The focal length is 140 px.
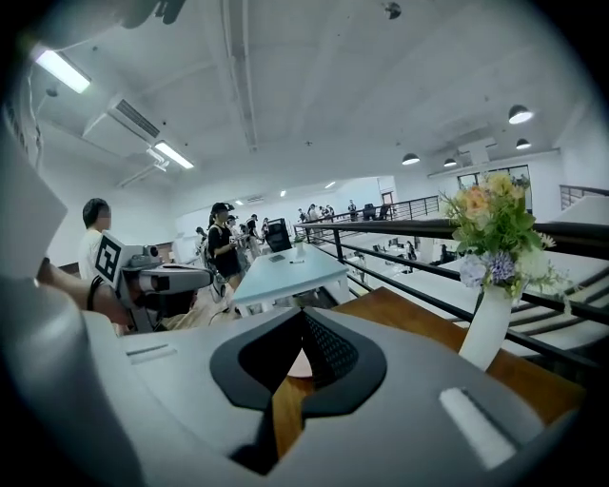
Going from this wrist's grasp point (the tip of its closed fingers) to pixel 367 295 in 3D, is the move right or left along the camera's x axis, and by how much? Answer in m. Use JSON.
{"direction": "right", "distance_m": 0.295}

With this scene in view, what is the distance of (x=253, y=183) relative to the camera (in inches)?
150.67

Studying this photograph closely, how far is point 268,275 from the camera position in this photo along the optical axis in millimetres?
1128

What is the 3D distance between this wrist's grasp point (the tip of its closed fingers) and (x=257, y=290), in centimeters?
87.8

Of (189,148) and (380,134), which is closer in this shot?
(189,148)

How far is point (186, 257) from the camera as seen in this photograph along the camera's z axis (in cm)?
367.4

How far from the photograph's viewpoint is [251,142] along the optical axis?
3189 mm

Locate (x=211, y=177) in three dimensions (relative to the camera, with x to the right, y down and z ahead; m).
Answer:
(-2.683, -1.752, 3.528)

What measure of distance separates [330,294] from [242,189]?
3.616 metres

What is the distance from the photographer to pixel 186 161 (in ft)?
7.316

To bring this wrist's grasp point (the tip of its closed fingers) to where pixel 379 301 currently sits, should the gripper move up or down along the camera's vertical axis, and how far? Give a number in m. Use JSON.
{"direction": "down", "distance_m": 0.214}

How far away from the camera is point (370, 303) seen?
0.537 meters

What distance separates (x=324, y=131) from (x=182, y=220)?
4.966 metres

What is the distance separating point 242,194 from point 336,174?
2.851m

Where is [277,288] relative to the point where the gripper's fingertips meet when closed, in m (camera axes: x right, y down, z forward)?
(-0.166, 0.263, 0.754)

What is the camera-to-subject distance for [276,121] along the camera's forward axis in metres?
2.725

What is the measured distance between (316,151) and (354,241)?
3.180 m

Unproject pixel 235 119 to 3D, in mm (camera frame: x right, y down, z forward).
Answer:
(-1420, -2433, 2264)

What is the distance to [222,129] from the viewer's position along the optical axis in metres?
2.447

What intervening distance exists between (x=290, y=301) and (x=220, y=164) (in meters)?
4.068

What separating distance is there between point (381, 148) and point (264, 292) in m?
5.413

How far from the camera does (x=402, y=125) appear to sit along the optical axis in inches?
119.62

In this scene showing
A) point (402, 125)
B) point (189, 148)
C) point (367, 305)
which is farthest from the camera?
point (402, 125)

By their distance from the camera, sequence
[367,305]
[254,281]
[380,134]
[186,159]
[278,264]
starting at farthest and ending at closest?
[380,134], [186,159], [278,264], [254,281], [367,305]

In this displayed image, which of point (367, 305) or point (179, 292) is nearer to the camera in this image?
point (179, 292)

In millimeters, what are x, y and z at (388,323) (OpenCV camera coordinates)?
(283, 290, 402)

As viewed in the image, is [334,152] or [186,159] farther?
[334,152]
